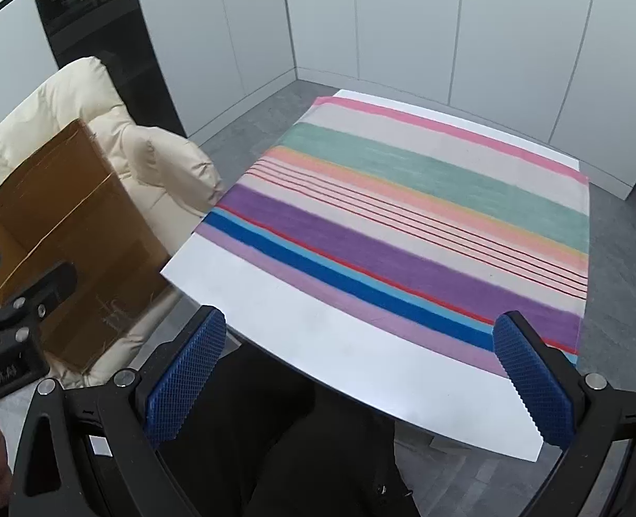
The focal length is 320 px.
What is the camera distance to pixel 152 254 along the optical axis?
0.429m

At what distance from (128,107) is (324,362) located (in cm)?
120.6

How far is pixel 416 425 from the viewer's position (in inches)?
11.64

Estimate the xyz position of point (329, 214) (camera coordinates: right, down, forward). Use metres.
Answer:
(0.017, -0.062, 0.459)

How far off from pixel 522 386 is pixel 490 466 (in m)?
0.821

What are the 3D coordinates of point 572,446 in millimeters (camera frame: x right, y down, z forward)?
(49, 41, 42)

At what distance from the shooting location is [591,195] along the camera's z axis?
92.9cm

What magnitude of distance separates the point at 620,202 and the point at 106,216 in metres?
1.617

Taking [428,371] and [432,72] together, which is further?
[432,72]

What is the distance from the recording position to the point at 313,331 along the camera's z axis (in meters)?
0.369

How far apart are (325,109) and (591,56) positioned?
3.126 ft

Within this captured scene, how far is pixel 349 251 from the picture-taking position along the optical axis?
16.56 inches

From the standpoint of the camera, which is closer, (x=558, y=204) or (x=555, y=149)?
(x=558, y=204)

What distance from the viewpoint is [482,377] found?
0.305 meters

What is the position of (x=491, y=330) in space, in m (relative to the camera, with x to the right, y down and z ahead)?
(0.198, 0.090, 0.331)

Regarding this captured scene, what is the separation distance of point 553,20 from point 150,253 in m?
1.276

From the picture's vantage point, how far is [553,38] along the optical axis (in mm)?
668

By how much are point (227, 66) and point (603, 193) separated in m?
1.770

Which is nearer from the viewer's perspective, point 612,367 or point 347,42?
point 612,367

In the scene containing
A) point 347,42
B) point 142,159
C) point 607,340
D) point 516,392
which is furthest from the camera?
point 347,42

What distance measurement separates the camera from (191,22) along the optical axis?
3.199ft

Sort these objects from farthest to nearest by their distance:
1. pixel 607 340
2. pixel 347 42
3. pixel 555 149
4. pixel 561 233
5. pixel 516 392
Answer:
pixel 347 42 → pixel 555 149 → pixel 607 340 → pixel 561 233 → pixel 516 392

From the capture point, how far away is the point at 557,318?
31.8 cm
